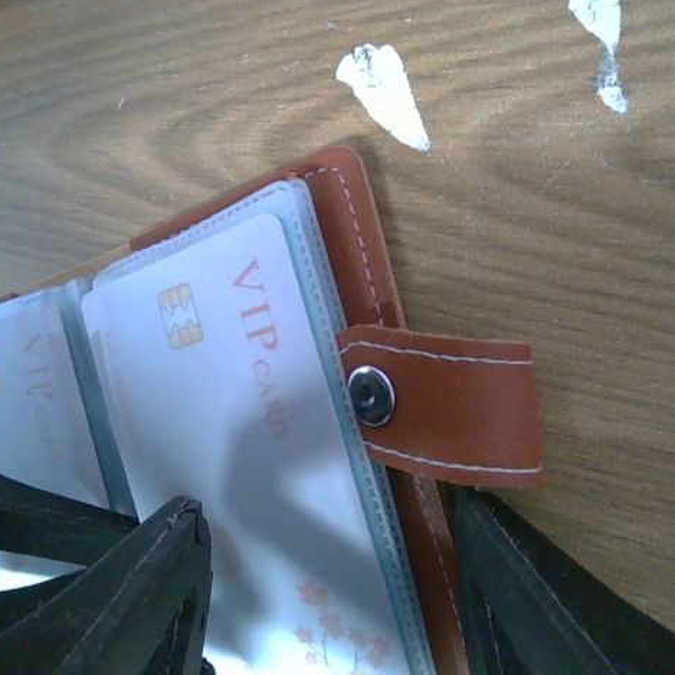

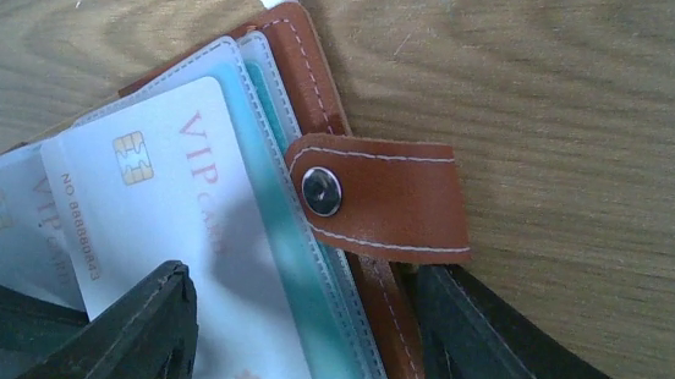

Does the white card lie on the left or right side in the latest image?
Left

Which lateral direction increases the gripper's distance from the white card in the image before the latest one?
Right

